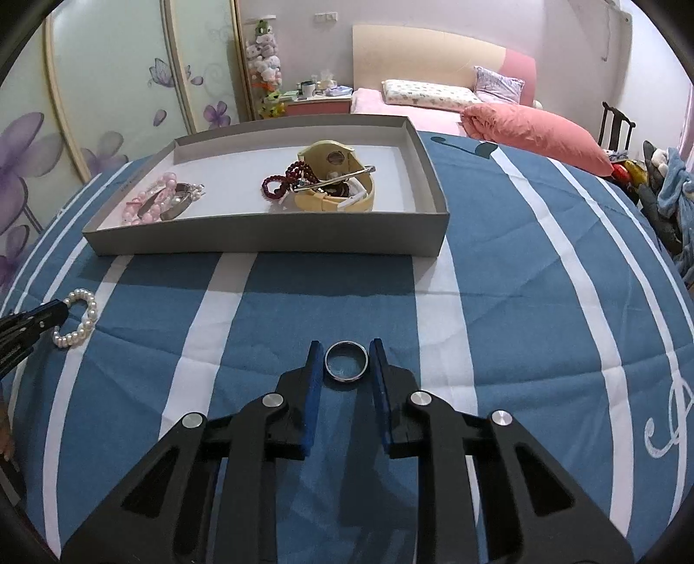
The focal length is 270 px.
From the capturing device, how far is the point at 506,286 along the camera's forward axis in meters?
0.152

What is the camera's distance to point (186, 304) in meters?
0.151

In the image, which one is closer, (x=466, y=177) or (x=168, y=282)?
(x=168, y=282)

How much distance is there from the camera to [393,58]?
142.5 cm

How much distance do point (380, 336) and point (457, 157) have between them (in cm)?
24.9

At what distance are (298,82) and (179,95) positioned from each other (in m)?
1.018

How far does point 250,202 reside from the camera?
0.711 feet

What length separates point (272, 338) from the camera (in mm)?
136

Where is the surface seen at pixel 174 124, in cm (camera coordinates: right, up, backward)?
(-94.1, 85.8, -104.1)

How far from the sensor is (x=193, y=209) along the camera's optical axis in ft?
0.715

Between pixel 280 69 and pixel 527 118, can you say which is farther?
pixel 280 69

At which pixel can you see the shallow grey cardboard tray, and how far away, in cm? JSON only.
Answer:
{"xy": [269, 241], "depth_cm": 16.6}

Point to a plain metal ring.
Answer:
(346, 360)

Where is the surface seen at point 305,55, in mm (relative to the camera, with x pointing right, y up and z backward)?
(-321, 1731, -1486)

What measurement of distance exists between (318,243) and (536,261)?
16.1 centimetres

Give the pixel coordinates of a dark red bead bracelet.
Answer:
(282, 180)

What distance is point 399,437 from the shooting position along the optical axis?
6.3cm

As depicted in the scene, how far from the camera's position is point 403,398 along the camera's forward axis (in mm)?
78

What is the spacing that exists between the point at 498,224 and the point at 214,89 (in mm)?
1930

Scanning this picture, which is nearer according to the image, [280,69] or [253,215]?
[253,215]

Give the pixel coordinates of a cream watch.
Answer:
(336, 182)
